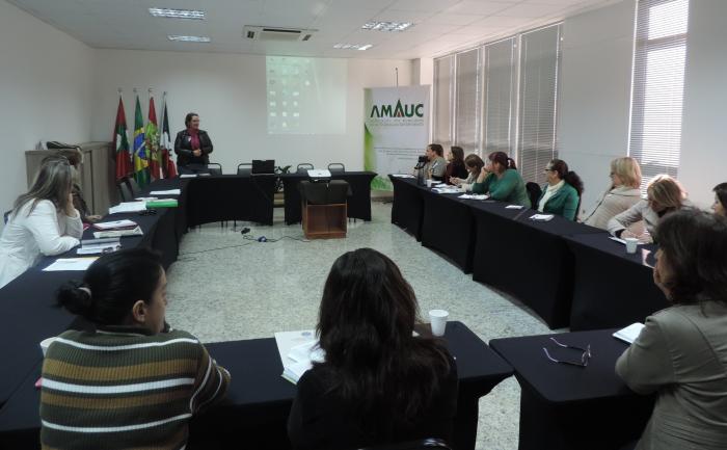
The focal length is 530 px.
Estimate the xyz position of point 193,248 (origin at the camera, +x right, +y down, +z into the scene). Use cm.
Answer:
(-207, 29, 644)

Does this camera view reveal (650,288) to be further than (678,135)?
No

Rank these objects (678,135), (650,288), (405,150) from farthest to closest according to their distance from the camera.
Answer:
(405,150)
(678,135)
(650,288)

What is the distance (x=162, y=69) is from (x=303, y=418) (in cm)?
956

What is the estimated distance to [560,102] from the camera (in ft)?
22.4

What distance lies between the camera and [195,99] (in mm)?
9773

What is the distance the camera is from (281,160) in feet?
34.2

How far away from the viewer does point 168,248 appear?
5297mm

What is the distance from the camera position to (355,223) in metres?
8.17

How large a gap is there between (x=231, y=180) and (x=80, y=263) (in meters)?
4.77

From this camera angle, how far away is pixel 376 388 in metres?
1.18

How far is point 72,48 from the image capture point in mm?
7969

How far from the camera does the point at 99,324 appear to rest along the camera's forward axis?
4.23 ft

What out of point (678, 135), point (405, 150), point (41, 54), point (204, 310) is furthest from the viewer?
point (405, 150)

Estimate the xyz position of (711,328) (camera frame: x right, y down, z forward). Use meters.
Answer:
(0.94, 0.28, 1.43)

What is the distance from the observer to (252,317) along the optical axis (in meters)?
4.19

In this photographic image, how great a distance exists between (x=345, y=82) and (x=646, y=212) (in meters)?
7.67

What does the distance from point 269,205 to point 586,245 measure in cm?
516

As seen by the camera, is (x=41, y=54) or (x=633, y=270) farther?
(x=41, y=54)

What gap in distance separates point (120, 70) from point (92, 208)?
296 centimetres

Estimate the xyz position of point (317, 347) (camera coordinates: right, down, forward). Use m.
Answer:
(-0.12, 0.33, 1.42)

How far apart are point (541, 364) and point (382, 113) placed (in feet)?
29.1

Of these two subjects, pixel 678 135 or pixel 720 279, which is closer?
pixel 720 279
